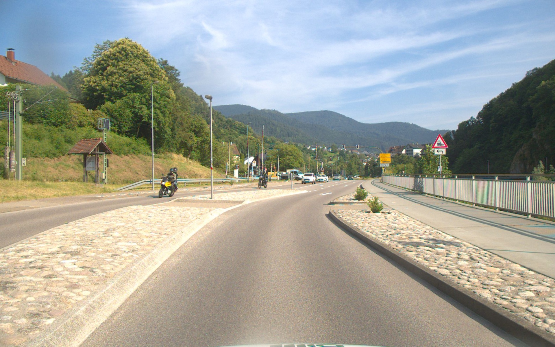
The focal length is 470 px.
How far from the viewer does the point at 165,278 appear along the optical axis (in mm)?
6490

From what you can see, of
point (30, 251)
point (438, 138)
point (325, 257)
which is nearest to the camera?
point (30, 251)

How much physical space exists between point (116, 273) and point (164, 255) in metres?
2.06

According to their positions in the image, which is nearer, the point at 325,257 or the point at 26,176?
the point at 325,257

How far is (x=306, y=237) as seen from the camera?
11534 millimetres

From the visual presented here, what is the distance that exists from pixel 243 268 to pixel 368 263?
2.12 meters

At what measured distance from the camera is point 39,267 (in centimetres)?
617

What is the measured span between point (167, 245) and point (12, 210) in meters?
14.3

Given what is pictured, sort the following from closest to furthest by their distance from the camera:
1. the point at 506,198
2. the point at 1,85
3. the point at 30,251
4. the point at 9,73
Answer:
the point at 30,251 < the point at 506,198 < the point at 1,85 < the point at 9,73

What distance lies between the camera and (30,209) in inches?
863

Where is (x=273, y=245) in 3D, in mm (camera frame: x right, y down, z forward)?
(-190, 1530, 10032)

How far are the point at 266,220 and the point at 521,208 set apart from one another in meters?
8.15

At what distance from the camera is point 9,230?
1252 cm

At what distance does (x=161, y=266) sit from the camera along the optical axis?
24.2 ft

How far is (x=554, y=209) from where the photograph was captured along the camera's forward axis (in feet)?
39.4

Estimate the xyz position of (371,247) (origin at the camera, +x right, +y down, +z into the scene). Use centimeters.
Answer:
(186, 152, 973)

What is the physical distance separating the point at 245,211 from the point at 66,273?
15.4m

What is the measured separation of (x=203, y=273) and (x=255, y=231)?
5.89 meters

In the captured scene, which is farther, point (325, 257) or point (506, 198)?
point (506, 198)

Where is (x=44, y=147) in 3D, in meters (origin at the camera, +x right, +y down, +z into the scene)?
(-25.16, -2.40, 49.42)

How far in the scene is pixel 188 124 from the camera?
77.5 metres

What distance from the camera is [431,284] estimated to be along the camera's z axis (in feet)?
20.7

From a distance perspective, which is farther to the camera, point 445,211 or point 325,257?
point 445,211
